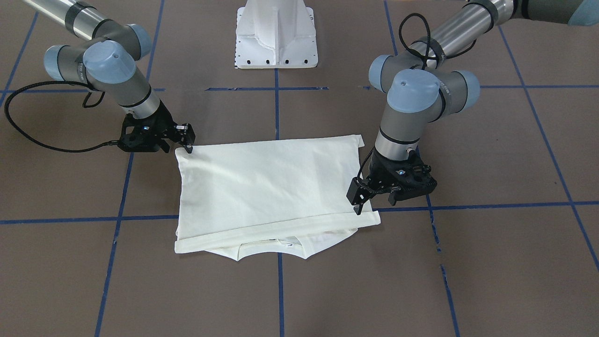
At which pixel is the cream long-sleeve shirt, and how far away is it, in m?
(238, 201), 0.829 m
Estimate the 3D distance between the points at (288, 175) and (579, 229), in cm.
77.8
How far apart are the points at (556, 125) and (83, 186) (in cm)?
136.9
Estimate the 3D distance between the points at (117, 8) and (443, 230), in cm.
125.9
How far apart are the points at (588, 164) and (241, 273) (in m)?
1.018
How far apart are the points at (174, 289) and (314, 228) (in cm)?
35.7
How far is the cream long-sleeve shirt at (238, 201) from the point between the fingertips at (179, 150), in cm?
21.7
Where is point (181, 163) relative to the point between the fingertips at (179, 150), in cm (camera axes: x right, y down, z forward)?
1.1, 3.3, -1.6
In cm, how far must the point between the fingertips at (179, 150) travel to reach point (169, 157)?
4.0
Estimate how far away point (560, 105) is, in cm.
102.4
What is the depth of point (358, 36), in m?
1.113
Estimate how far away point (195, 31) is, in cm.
108.1
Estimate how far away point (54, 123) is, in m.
0.917
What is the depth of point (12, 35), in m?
1.033
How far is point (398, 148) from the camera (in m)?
0.582
